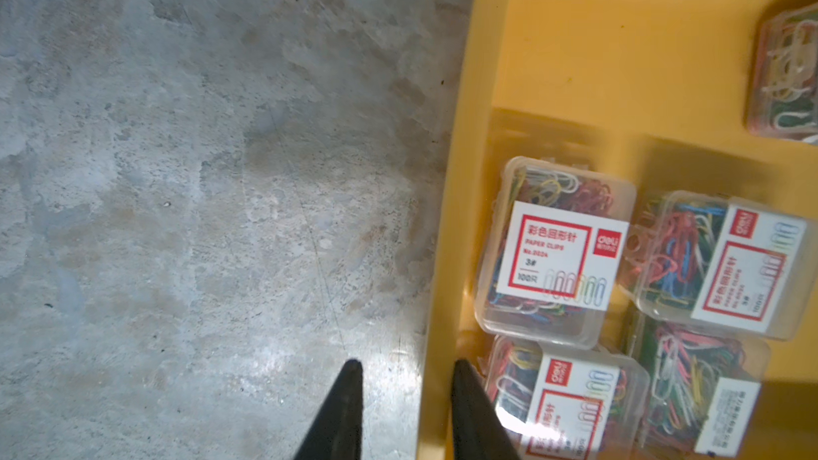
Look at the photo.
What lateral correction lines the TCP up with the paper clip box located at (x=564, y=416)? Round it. 7cm right, more or less.
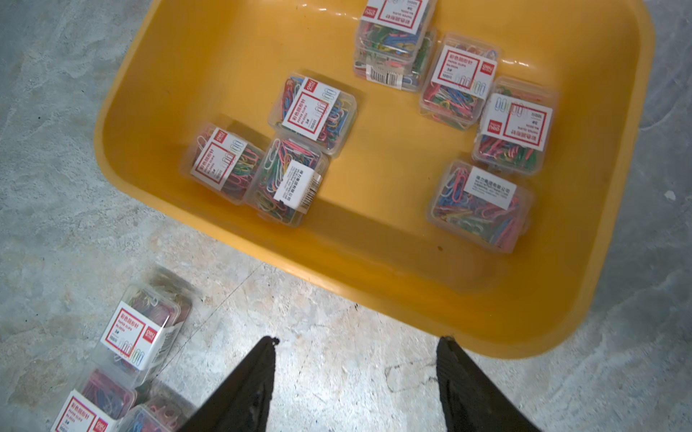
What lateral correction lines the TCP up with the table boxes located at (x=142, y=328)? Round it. 18cm left, more or less.
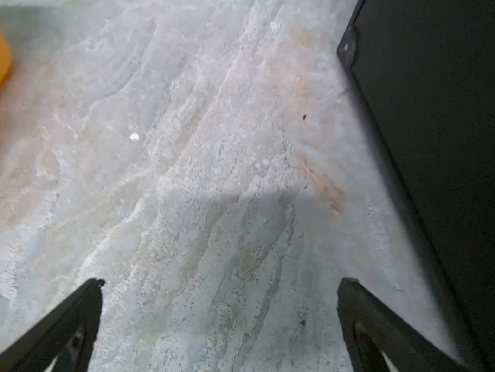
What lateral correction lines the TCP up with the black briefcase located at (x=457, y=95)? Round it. 14cm right, more or less.
